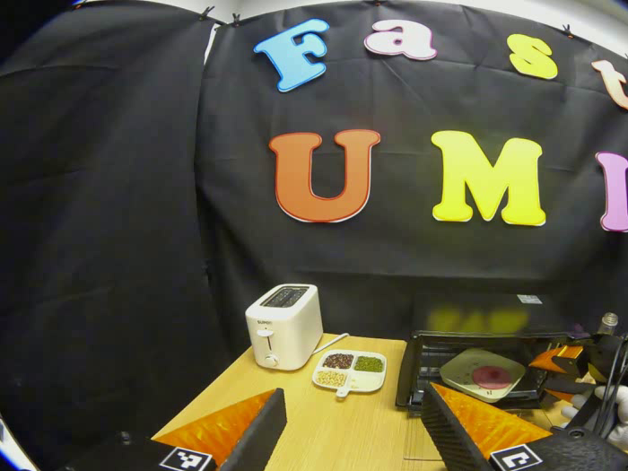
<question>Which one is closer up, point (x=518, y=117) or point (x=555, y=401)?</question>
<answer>point (x=555, y=401)</answer>
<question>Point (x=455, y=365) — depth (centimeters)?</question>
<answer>44.1 centimetres</answer>
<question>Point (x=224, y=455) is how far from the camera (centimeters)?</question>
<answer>6.9 centimetres</answer>
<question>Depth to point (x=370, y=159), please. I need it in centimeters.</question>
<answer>72.8 centimetres</answer>
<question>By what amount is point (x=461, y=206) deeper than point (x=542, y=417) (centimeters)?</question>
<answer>39.7 centimetres</answer>
